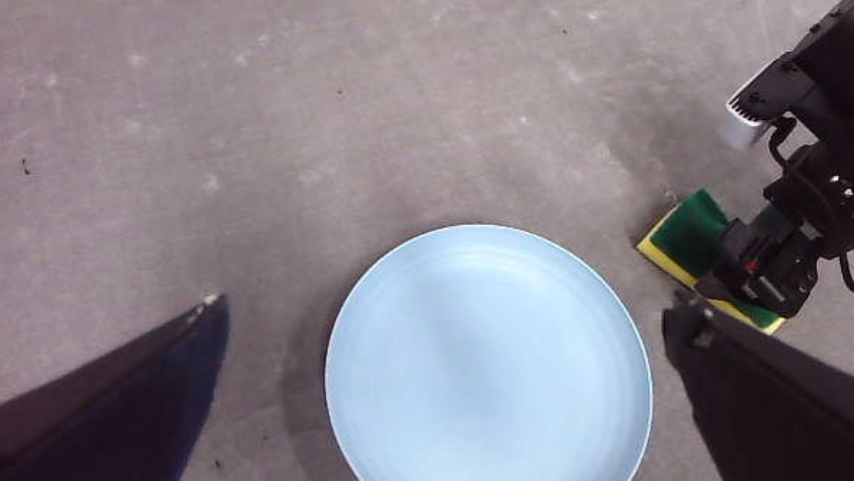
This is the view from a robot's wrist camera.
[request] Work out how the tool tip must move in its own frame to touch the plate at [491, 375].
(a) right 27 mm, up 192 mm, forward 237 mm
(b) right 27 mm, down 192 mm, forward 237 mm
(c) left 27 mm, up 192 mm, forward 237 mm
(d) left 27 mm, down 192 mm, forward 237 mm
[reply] (b)
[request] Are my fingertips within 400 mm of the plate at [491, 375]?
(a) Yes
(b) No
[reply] (a)
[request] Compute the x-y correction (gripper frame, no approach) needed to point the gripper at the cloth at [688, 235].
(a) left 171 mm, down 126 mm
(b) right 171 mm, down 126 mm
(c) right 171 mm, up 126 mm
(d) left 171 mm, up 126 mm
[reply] (b)
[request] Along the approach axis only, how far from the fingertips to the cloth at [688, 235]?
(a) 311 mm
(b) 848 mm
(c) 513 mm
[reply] (a)
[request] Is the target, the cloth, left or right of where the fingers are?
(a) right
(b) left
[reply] (a)
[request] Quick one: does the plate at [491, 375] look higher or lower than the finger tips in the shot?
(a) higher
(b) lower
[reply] (b)
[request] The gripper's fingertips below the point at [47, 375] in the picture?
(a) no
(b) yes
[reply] (a)
